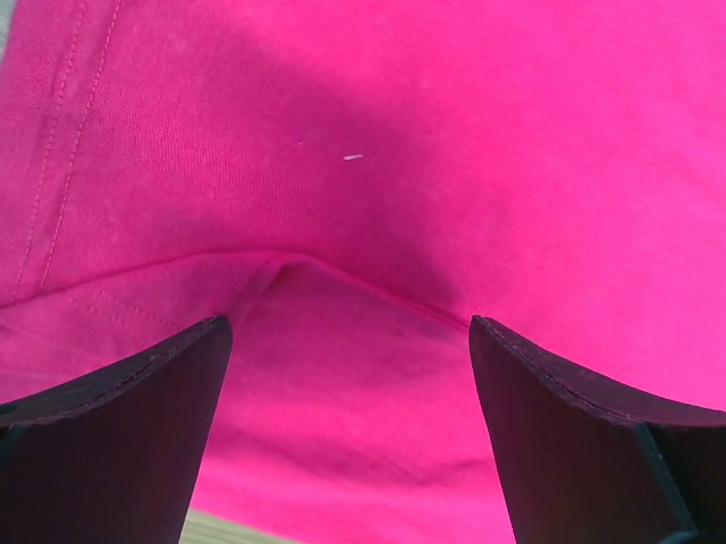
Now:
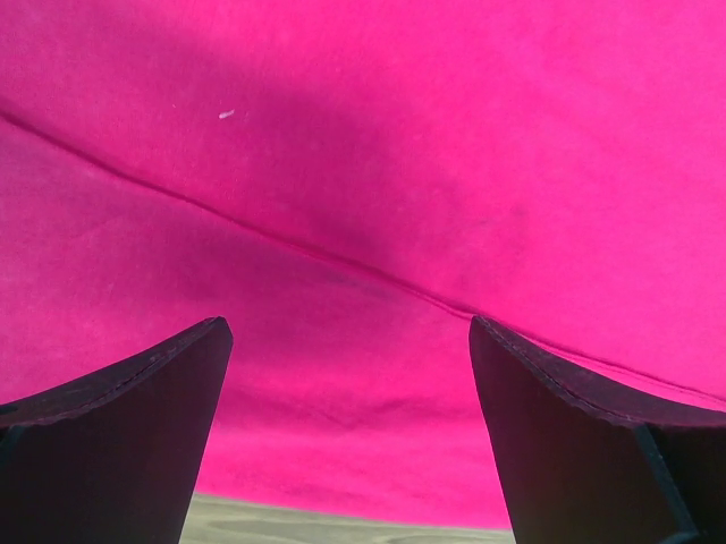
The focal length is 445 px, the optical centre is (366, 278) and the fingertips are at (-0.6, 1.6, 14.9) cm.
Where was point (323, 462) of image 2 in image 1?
[387, 515]
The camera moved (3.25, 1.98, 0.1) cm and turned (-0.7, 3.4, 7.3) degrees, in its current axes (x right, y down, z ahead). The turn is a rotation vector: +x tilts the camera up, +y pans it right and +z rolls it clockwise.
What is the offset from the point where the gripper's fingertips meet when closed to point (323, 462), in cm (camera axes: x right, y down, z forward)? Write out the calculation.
Match in image 1: (387, 515)
Lens distortion: small
With the camera's turn undone = (387, 515) rotated by (0.7, -3.4, -7.3) degrees = (390, 505)
Disparity in x = 390 − 323 = 67 px
Pixels from centre = 390 − 366 = 24 px
Depth = (focal length × move right − pixels from centre × move ahead) ÷ disparity = (445 × 3.25 − 24 × 0.1) ÷ 67 = (1446.25 − 2.4) ÷ 67 = 1443.85 ÷ 67 = 21.5 cm
Right of the camera = (x − centre x) × depth ÷ focal length = (323 − 366) × 21.5 ÷ 445 = -2.1 cm
Down from the camera = (y − centre y) × depth ÷ focal length = (462 − 278) × 21.5 ÷ 445 = 8.9 cm
From the fingertips = (right, down, depth) − fingertips = (-2.1, 8.9, 21.5) − (-0.6, 1.6, 14.9) = (-1.5, 7.3, 6.6) cm
Between the fingers? no
